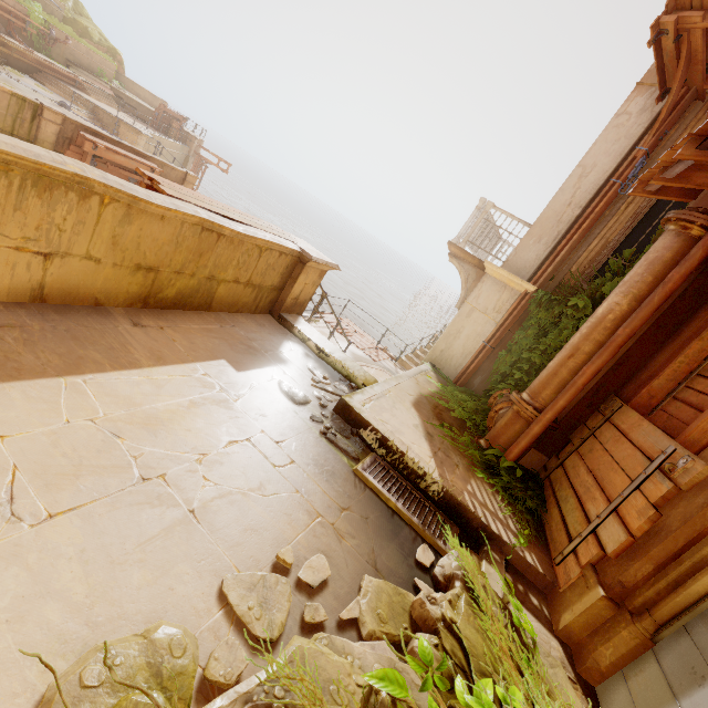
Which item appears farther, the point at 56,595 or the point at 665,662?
the point at 665,662

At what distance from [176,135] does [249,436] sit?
37.9 m

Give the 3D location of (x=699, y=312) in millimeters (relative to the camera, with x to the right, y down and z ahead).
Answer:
(4211, -505, 4312)

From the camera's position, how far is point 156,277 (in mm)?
3559

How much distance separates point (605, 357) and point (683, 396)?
804mm

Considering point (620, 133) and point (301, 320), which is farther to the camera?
point (620, 133)

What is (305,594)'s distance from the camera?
2.05m

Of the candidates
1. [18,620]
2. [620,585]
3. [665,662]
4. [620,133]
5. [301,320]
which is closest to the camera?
[18,620]

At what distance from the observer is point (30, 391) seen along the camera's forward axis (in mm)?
2174

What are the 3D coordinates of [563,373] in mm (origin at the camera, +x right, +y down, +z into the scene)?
(2727, 252, 4605)

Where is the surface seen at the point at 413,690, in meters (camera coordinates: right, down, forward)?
(0.31, 1.75, 1.83)

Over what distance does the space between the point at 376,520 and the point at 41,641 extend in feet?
6.94

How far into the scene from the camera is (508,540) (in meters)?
3.41

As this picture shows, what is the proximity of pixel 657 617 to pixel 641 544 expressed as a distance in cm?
48

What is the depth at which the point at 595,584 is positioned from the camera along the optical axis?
112 inches

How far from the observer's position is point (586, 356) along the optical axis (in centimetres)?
448

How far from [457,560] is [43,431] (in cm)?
307

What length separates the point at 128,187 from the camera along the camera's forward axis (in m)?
2.88

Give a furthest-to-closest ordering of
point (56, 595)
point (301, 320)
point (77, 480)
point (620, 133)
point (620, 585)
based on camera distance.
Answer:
point (620, 133) → point (301, 320) → point (620, 585) → point (77, 480) → point (56, 595)

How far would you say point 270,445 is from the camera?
2.98 m

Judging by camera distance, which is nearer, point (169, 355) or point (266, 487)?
point (266, 487)

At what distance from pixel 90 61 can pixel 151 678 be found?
3907cm

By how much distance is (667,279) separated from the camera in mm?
3918
